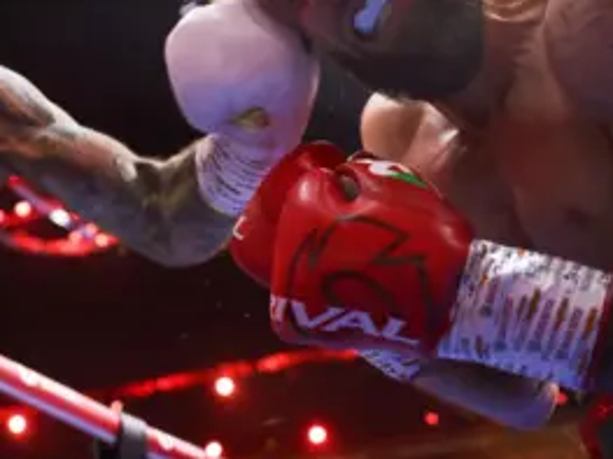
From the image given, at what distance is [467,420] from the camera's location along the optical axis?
1234 cm

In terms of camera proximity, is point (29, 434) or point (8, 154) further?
point (29, 434)

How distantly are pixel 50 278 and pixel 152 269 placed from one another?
0.81 m

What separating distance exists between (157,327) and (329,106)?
13.6ft

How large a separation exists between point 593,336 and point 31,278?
9086 millimetres

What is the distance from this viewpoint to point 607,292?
1238 millimetres

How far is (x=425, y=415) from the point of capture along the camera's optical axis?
11.3 meters

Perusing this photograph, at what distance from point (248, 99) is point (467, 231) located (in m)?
0.33

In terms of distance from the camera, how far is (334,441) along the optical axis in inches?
452

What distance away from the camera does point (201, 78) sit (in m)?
1.46

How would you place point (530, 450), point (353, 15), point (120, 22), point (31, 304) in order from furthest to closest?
1. point (530, 450)
2. point (31, 304)
3. point (120, 22)
4. point (353, 15)

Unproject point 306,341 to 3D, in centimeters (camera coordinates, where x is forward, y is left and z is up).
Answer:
(135, 0, -11)

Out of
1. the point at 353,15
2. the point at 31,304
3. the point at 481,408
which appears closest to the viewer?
the point at 353,15

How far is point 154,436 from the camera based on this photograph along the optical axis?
2474 mm

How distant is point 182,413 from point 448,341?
9977 millimetres

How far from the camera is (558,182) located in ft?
4.68

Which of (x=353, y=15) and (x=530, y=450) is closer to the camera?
(x=353, y=15)

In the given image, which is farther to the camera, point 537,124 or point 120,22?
point 120,22

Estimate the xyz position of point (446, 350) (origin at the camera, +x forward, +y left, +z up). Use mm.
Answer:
(1282, -134, -116)

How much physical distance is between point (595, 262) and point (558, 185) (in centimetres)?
9

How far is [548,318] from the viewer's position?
123 centimetres

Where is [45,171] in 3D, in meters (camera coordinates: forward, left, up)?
(1.76, 0.36, 0.08)

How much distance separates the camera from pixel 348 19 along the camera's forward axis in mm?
1413
